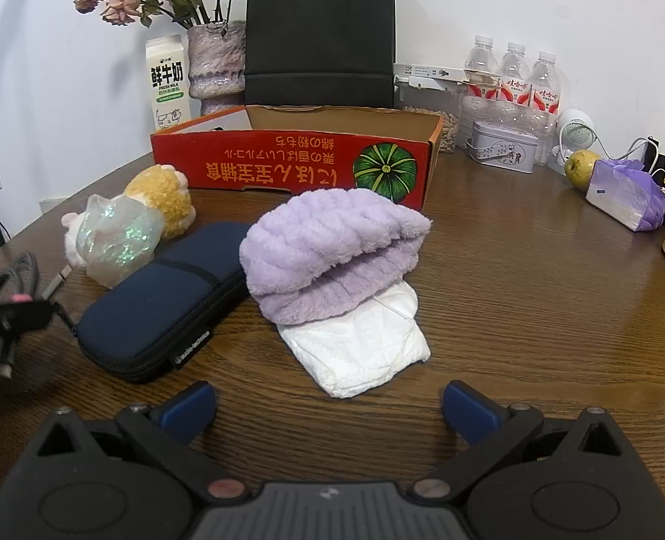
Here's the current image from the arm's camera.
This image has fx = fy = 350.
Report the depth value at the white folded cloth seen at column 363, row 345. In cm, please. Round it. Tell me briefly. Estimated at 16 cm.
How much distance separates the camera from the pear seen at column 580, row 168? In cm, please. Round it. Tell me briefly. 42 cm or so.
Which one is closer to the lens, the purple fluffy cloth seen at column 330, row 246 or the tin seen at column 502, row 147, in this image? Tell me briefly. The purple fluffy cloth, it seems.
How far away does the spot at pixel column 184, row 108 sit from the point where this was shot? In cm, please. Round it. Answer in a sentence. It's roughly 56 cm from the lens.
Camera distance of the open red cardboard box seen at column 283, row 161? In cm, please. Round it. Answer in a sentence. It's about 33 cm away.
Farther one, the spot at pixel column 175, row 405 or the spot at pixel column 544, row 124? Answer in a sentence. The spot at pixel column 544, row 124 is deeper.
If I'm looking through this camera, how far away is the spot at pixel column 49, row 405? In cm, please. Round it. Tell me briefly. Estimated at 13 cm.
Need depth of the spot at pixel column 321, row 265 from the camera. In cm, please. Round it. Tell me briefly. Somewhere near 16 cm.
